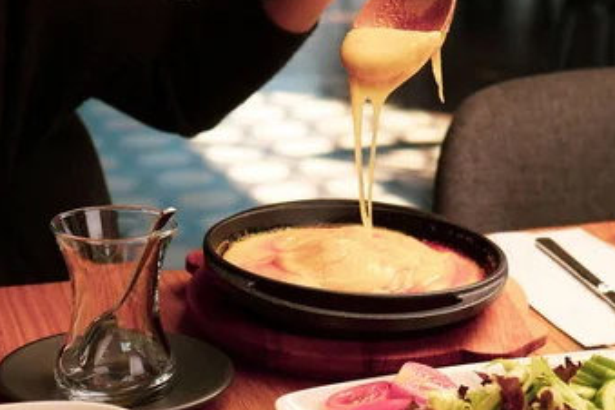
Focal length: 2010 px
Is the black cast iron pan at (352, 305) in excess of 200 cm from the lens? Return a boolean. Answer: false
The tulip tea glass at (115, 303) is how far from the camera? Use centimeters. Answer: 109.4 cm
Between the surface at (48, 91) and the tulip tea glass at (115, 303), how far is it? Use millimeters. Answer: 491 mm
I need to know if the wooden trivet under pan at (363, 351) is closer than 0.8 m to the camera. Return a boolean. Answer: false
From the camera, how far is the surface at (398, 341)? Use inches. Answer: 45.5 in
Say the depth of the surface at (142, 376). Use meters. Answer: 1.095 m
